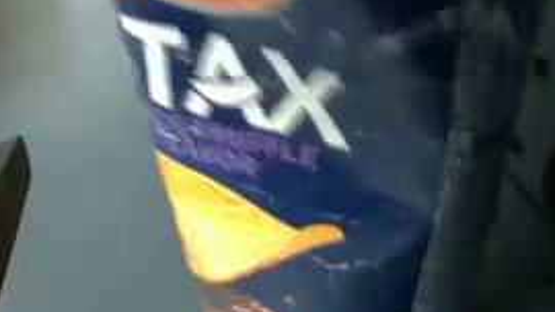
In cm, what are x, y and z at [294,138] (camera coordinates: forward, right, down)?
(9.7, 0.2, -0.2)

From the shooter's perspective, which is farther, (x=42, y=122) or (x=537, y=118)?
(x=42, y=122)

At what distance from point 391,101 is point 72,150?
9.84 inches

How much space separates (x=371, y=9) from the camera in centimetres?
8.1

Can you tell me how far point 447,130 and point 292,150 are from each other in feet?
0.071

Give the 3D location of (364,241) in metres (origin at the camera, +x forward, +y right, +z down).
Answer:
(0.111, 0.014, 0.014)

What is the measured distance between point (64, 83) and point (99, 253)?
12.2 centimetres

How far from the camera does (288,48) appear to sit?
8.6 centimetres

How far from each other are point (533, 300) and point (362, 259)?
10.7 cm

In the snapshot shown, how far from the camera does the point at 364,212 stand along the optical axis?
106mm

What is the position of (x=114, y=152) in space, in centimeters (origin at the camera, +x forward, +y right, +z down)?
(31.1, -7.6, -0.1)

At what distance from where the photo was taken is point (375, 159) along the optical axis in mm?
98

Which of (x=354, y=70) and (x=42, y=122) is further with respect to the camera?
(x=42, y=122)

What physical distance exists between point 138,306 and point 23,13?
233 millimetres

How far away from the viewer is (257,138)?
9.7 cm

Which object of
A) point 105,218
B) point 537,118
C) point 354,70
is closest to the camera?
point 354,70

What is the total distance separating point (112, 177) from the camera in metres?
0.300

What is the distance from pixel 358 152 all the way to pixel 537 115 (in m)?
0.089

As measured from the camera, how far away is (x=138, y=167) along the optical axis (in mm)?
303

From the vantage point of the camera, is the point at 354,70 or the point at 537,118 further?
the point at 537,118

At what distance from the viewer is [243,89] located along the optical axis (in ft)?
0.301

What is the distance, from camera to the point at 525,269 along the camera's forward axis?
0.649 feet

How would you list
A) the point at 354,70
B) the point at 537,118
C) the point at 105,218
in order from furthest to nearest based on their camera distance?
1. the point at 105,218
2. the point at 537,118
3. the point at 354,70
